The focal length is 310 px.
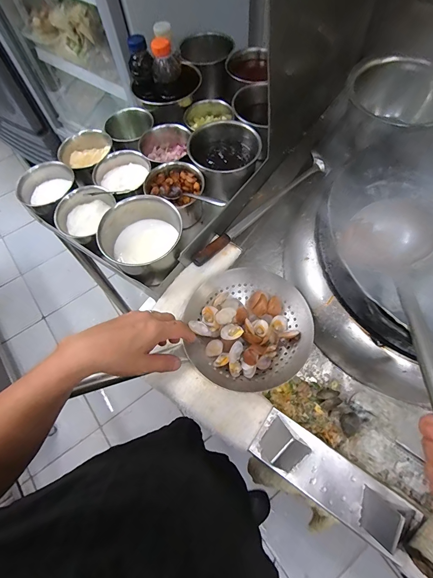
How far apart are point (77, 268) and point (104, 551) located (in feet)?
5.400

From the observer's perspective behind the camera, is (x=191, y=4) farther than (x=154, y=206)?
Yes

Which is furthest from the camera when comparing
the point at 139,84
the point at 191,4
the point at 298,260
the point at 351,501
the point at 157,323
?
the point at 191,4

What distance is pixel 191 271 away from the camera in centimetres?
63.3

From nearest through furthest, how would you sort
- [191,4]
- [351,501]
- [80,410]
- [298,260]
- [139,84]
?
[351,501] → [298,260] → [139,84] → [191,4] → [80,410]

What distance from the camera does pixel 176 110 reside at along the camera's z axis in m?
0.768

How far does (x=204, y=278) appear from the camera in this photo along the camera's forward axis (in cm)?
61.5

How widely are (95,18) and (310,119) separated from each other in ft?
2.061

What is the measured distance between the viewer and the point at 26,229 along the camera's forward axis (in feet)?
5.613

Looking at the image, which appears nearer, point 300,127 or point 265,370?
point 265,370

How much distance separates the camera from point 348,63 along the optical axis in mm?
754

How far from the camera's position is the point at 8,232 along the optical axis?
1666 millimetres

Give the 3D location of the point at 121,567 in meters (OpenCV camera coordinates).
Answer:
(-0.066, 0.193, 0.215)

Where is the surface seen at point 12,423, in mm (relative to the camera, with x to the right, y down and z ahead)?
(-224, 148, 343)

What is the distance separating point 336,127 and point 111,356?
31.58 inches

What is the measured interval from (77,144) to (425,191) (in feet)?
2.490

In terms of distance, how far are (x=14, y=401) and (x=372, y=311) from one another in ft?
1.532

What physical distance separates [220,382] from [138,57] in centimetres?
71.8

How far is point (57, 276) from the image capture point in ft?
5.424

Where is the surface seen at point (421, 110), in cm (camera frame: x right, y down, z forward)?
(50.2, -43.7, 76.2)

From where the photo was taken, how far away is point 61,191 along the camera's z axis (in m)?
0.727

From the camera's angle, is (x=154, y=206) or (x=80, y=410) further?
(x=80, y=410)

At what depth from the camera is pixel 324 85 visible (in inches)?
30.23
